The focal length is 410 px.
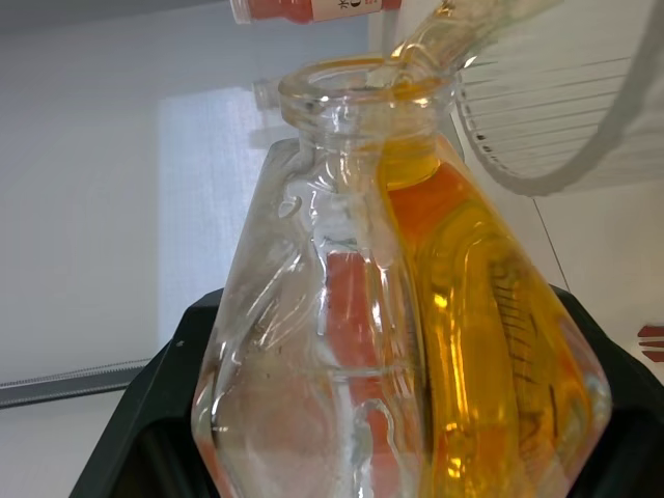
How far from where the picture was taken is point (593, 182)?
0.599ft

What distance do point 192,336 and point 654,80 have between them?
0.567 feet

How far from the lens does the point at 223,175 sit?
29.83 inches

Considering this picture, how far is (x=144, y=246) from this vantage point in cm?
72.9

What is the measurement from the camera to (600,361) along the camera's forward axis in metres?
0.067

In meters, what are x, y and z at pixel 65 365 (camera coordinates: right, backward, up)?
(-0.445, -0.697, -0.201)

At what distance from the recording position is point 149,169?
75.5 centimetres

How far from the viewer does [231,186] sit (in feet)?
2.478

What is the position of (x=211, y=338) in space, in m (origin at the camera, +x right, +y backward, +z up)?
(-0.019, -0.067, -0.015)

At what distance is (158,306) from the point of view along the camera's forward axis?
28.14 inches

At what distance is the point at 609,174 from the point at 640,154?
19 mm

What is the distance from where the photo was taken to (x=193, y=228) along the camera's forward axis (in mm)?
740

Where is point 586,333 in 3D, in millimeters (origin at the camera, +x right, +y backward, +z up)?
(45, -70, -15)

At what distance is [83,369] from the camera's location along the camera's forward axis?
27.41 inches
